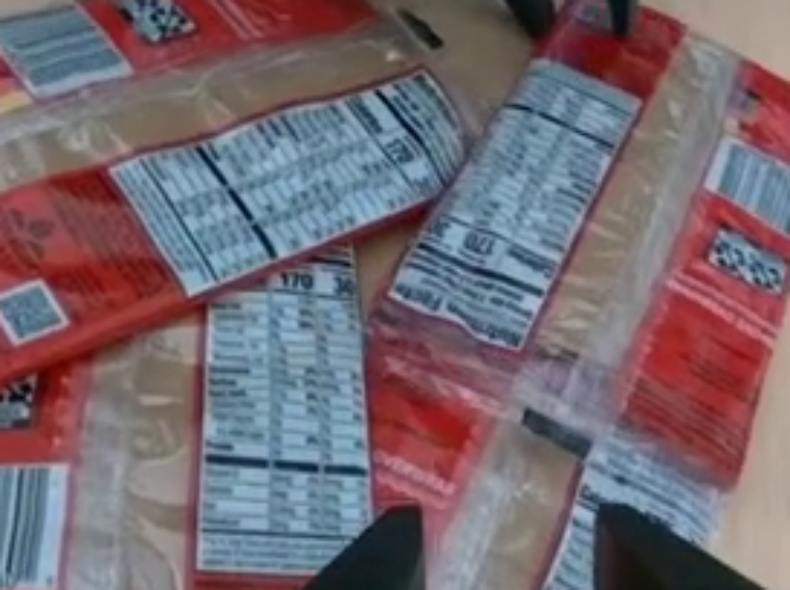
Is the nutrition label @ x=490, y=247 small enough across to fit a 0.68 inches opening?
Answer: Nope
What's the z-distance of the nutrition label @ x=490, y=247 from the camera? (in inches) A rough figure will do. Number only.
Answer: 10
